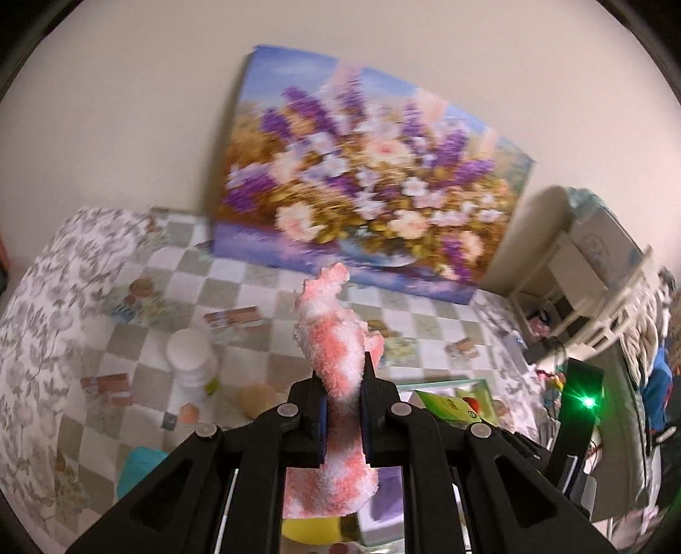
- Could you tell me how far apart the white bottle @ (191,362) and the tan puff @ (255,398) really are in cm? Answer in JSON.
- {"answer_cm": 10.8}
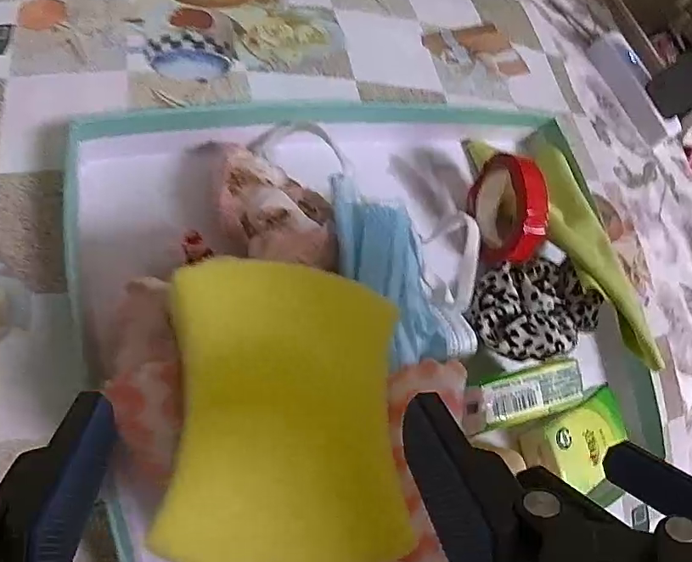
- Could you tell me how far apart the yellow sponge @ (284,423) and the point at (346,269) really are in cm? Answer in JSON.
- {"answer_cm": 8.3}
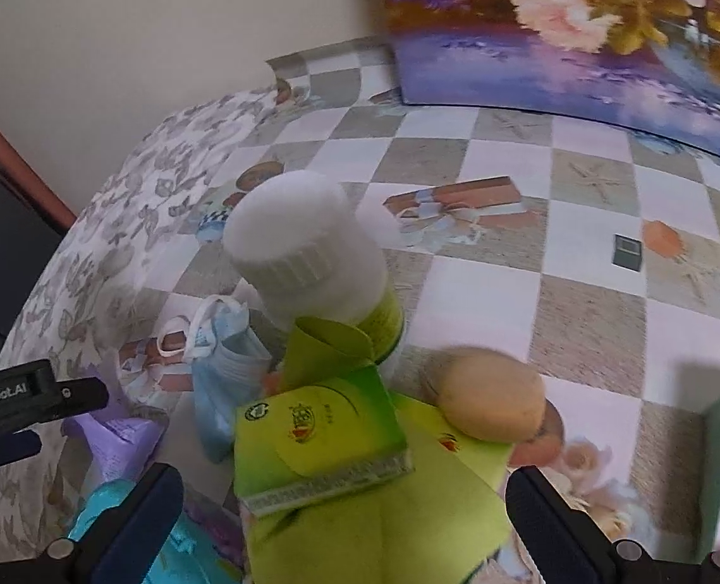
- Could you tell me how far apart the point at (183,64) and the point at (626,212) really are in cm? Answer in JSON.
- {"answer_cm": 62.7}
